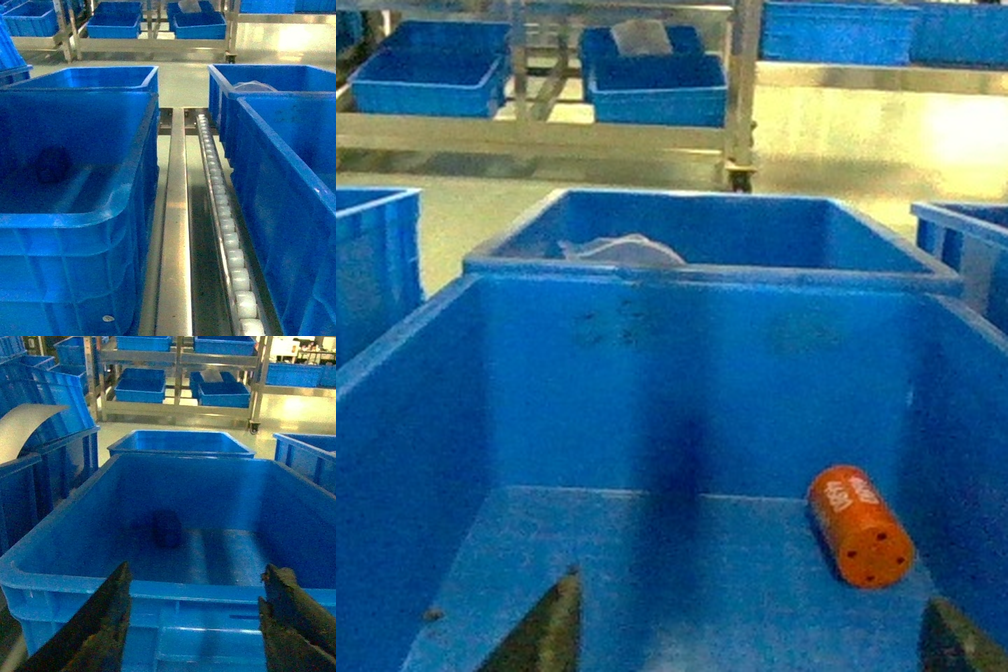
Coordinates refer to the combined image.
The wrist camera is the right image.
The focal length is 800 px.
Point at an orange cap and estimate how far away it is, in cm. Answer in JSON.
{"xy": [860, 526], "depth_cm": 45.8}
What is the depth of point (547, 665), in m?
0.083
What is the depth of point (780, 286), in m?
0.523
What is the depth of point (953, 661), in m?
0.085
